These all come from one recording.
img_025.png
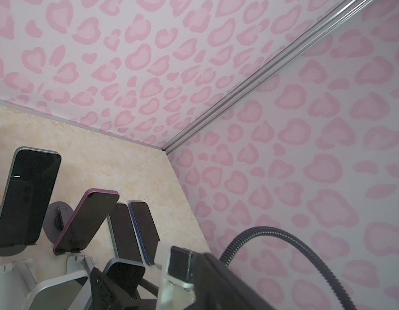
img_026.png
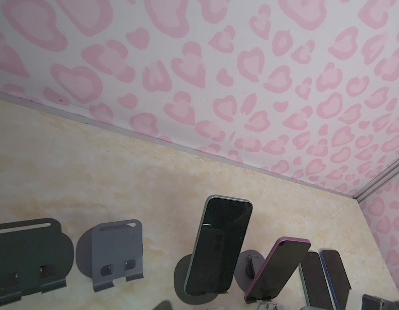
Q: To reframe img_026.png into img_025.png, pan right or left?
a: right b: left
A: a
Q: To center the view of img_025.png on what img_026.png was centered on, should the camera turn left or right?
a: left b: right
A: a
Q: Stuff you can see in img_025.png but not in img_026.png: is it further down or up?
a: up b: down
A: b
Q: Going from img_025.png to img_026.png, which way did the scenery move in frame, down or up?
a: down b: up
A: a
